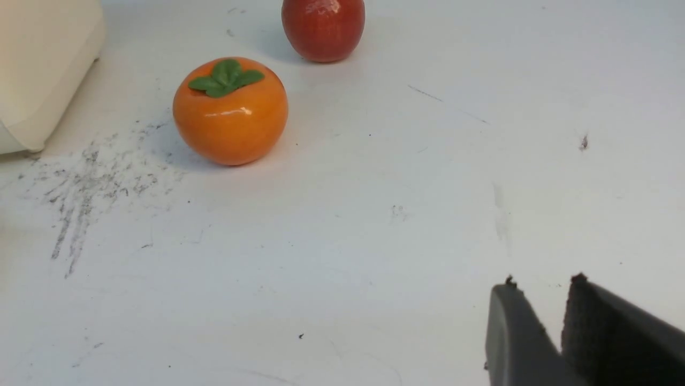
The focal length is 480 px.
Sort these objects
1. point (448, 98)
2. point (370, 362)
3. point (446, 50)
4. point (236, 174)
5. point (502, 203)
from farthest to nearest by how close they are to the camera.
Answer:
point (446, 50) → point (448, 98) → point (236, 174) → point (502, 203) → point (370, 362)

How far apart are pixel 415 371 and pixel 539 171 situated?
17.2 cm

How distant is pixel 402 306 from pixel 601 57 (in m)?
0.32

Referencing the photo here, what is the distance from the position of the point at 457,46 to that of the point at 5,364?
0.43 m

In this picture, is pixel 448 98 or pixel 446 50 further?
pixel 446 50

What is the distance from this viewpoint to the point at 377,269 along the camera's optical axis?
282mm

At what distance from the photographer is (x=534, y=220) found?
300 millimetres

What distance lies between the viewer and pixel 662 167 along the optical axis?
0.33m

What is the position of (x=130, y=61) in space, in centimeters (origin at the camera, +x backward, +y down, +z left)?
(-51.4, -14.8, 23.4)

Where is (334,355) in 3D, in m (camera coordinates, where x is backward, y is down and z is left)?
(-0.243, 0.077, 0.009)

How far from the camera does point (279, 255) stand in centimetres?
29.6

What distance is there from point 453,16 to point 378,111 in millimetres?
199

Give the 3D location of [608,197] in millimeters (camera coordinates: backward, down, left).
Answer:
(-309, -3, -162)

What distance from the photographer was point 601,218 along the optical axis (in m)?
0.30

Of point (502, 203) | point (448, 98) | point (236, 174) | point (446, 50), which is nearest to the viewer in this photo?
point (502, 203)

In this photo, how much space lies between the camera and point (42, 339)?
0.864 ft

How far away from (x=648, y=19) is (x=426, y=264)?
39.3 cm

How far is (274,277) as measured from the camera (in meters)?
0.28

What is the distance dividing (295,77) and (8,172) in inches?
9.76

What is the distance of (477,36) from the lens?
490 mm

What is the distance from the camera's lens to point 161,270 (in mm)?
294

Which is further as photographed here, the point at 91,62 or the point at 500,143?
the point at 91,62

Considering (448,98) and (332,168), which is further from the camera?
(448,98)
